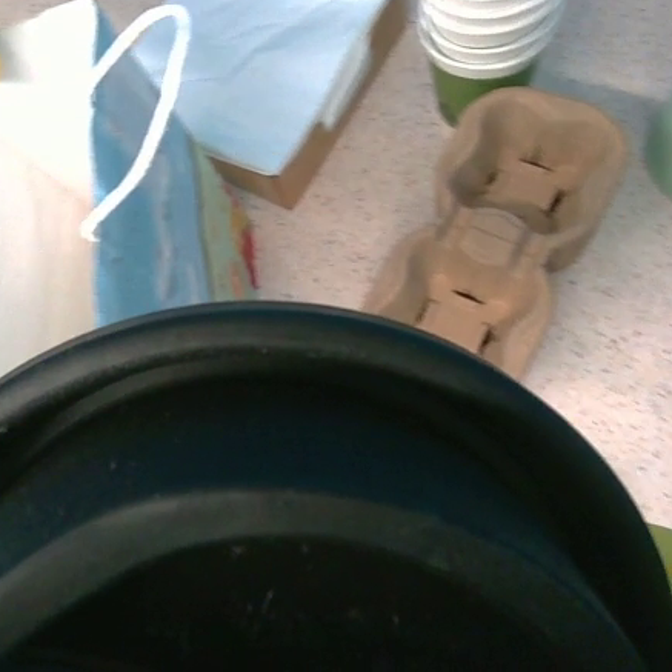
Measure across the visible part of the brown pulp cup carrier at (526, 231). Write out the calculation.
Real span ≈ 10.2 cm
Endpoints: (436, 186), (577, 257)
Span in the image = sqrt((577 - 436)^2 + (257 - 186)^2) = 158 px
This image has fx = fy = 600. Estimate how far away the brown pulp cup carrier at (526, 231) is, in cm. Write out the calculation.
Distance from the camera = focal length * real span / span in the image = 600 * 10.2 / 158 = 38.7 cm
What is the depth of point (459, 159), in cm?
40.2
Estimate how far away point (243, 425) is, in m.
0.059
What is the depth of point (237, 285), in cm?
45.2
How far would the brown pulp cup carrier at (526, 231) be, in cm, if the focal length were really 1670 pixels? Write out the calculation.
Distance from the camera = focal length * real span / span in the image = 1670 * 10.2 / 158 = 107.8 cm
